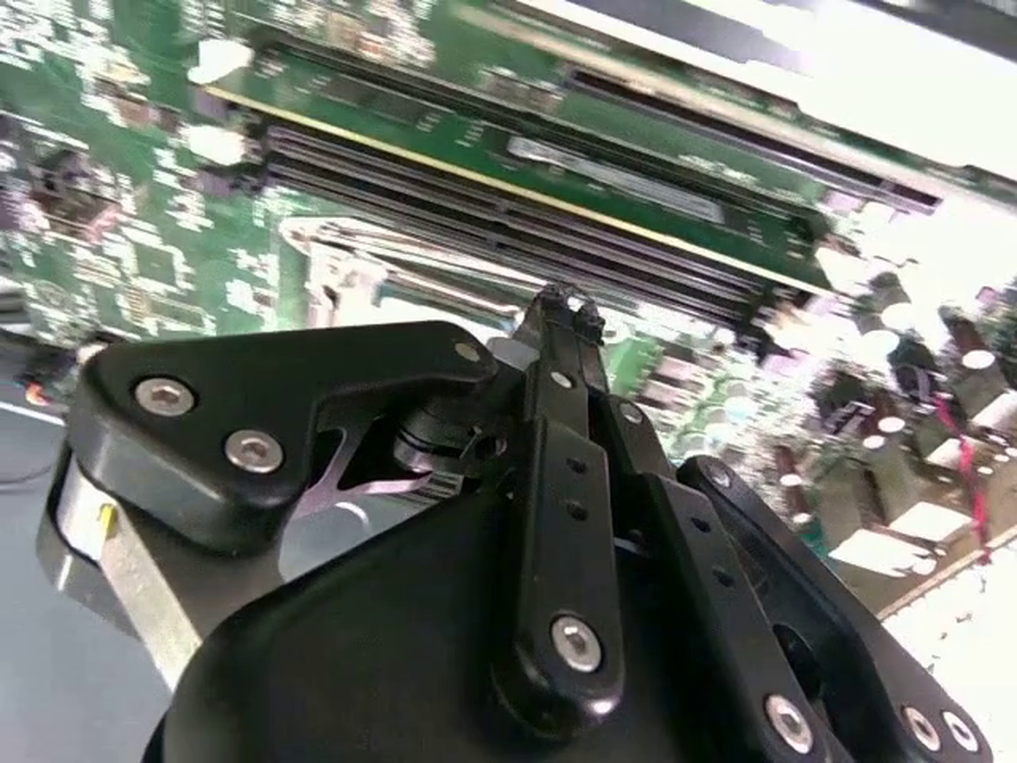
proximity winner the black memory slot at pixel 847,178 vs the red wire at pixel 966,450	The black memory slot.
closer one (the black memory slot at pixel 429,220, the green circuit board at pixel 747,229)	The green circuit board.
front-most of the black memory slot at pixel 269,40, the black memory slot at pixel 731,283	The black memory slot at pixel 269,40.
